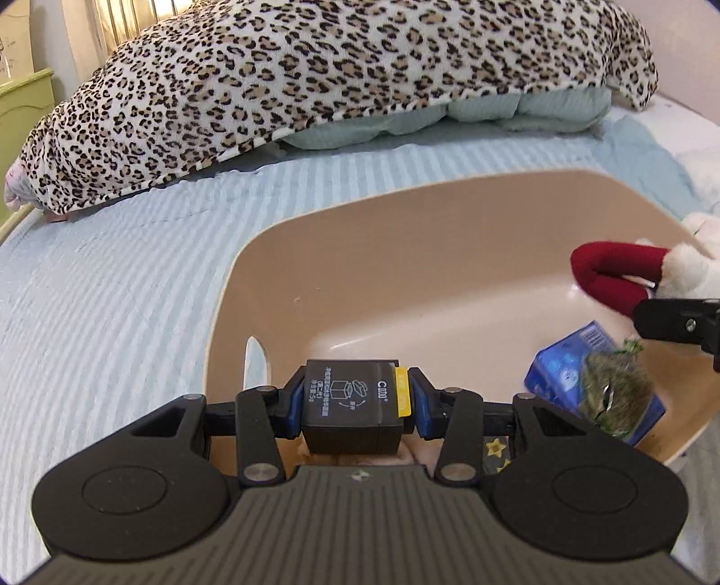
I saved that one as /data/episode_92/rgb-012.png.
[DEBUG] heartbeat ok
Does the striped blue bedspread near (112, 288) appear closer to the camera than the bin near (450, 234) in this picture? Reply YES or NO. NO
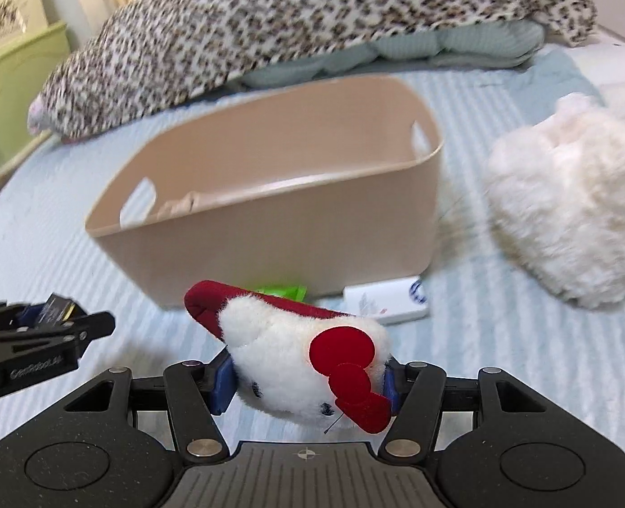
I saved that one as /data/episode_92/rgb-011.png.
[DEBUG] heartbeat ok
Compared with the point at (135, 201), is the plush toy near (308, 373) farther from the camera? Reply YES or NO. NO
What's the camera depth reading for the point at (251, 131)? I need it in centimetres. 36.9 centimeters
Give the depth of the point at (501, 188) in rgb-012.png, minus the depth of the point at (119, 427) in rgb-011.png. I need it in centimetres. 16.6 centimeters
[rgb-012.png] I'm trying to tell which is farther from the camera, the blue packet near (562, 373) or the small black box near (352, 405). the blue packet
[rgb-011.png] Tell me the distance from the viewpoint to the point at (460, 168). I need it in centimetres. 35.2 centimeters
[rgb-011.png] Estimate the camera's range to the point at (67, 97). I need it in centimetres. 69.2 centimeters
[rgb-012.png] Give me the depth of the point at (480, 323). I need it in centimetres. 26.5 centimeters
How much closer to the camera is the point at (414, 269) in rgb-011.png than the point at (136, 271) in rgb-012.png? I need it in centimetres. 11.3 centimeters
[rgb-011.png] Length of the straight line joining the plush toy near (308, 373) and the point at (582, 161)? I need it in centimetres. 24.0 centimeters
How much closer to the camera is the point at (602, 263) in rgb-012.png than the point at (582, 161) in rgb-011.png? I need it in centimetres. 5.9 centimeters
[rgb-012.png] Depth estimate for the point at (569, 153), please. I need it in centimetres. 46.3 centimeters
